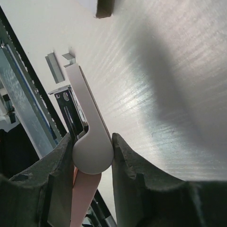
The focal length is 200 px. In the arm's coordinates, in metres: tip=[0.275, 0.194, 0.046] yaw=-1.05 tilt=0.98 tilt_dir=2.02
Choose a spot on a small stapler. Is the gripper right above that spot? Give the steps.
Small stapler: pixel (89, 118)
Spot straight below the gripper: (127, 118)
Error right in the picture ≈ 0.007 m, ignoring height (the point only appears left of the landing spot because of the viewpoint)
Error up in the picture ≈ 0.032 m
Picture right, in the arm's axes = (cos(yaw), sin(yaw)) = (cos(-1.05), sin(-1.05)) = (0.498, -0.867)
Picture up, in the arm's axes = (-sin(yaw), cos(yaw)) = (0.867, 0.498)
Move = error right × picture right + error up × picture up = 0.007 × (0.498, -0.867) + 0.032 × (0.867, 0.498) = (0.031, 0.010) m
Target = tip + move = (0.275, 0.194) + (0.031, 0.010) = (0.306, 0.204) m
Distance to move = √(0.031² + 0.010²) = 0.033 m
Lined up (within 0.02 m)? 0.033 ≥ 0.02, so no
